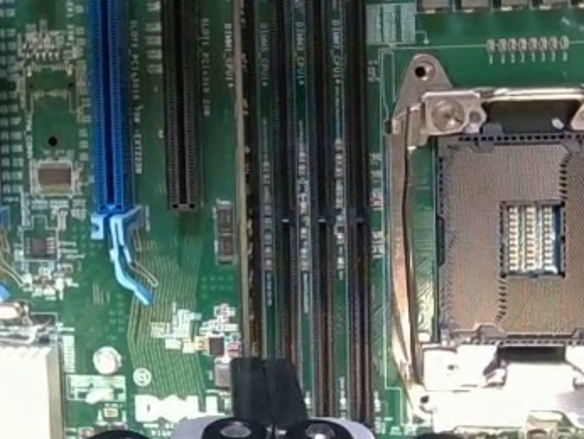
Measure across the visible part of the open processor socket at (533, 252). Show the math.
Real span ≈ 8.9 cm
Opposite edges: (529, 88), (539, 419)
Span in pixels = √((539 - 529)² + (419 - 88)²) = 331 px
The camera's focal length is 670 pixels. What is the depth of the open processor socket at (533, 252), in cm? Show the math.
Depth = focal length × real span / span in pixels = 670 × 8.9 / 331 = 18.0 cm
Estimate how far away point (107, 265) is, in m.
0.197
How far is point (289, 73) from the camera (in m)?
0.187
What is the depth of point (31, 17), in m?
0.197
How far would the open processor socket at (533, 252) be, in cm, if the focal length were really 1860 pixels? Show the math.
Depth = focal length × real span / span in pixels = 1860 × 8.9 / 331 = 50.0 cm
